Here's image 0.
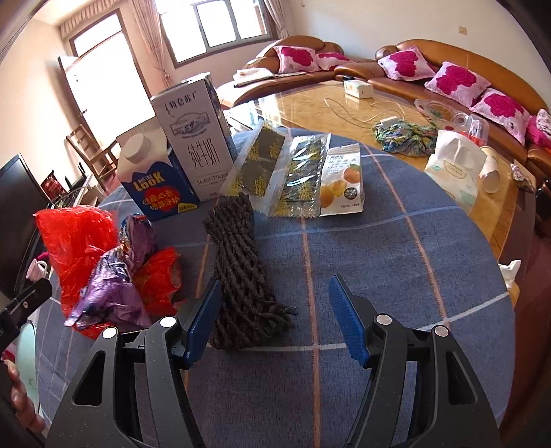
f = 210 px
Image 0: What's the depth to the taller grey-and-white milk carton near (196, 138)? approximately 178mm
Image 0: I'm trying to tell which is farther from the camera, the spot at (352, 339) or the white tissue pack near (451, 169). the white tissue pack near (451, 169)
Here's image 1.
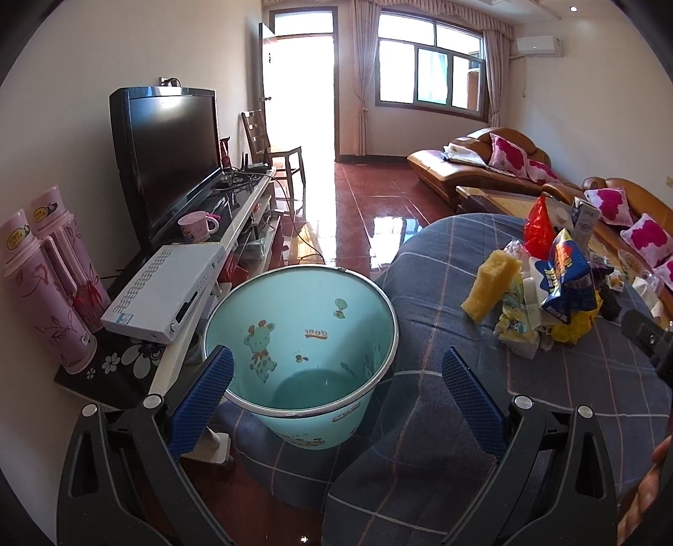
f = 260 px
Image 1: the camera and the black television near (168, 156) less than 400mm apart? no
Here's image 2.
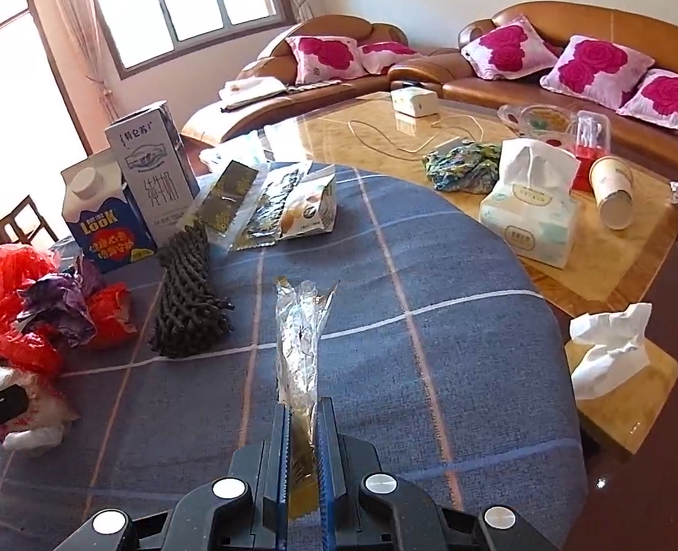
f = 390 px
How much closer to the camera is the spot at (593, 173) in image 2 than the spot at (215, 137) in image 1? 516mm
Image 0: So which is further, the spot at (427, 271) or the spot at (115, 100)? the spot at (115, 100)
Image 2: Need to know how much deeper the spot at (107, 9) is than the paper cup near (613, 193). approximately 1916mm
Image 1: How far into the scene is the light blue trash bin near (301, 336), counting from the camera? approximately 427mm
